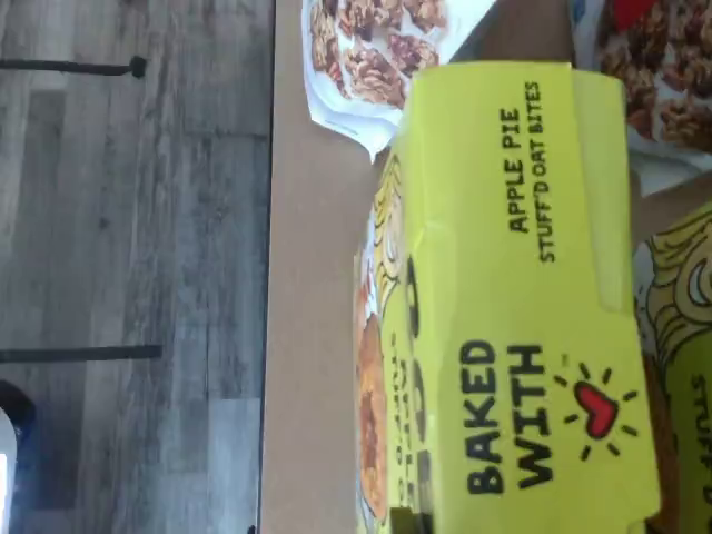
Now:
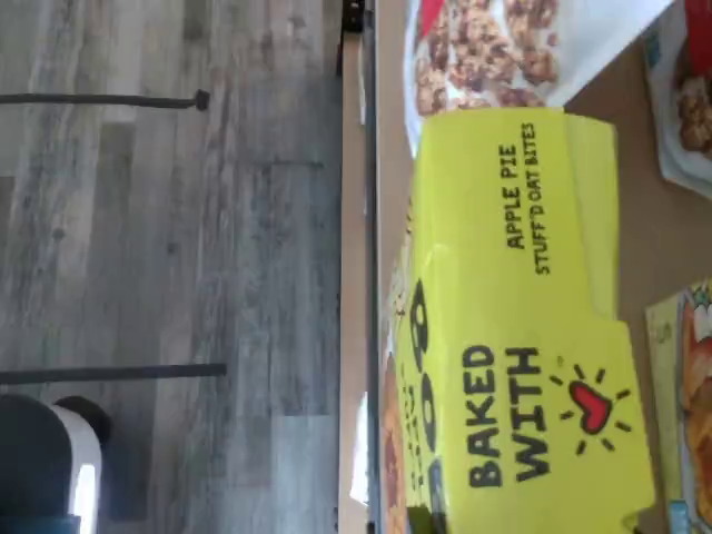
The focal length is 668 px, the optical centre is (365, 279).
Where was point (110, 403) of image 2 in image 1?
[37, 386]
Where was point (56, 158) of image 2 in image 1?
out of view
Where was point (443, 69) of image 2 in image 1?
[333, 15]
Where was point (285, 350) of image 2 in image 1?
[224, 331]
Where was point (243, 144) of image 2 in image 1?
[181, 114]
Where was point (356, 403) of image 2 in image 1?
hidden
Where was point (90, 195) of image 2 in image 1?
[17, 166]
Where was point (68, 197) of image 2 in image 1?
out of view
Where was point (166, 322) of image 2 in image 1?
[97, 301]
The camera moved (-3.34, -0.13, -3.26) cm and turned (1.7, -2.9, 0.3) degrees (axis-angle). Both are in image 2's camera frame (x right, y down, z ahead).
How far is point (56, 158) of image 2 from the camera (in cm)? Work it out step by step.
Match in image 1: out of view, so can't triangulate
Estimated depth ≈ 110.1 cm
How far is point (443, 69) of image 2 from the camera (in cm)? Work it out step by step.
Match in image 1: (333, 15)
Lens distortion: small
Corrected for the turn = (333, 15) rotated by (-1.7, 2.9, -0.3) degrees = (366, 38)
Shift in x = 366 - 443 = -77 px
Pixels from centre = 366 - 365 = 1 px
Depth = (focal length · move right - pixels from centre · move ahead) / shift = (668 · (-3.34) - 1 · (-3.26)) / (-77) = (-2231.12 - (-3.26)) / (-77) = -2227.86 / (-77) = 28.9 cm
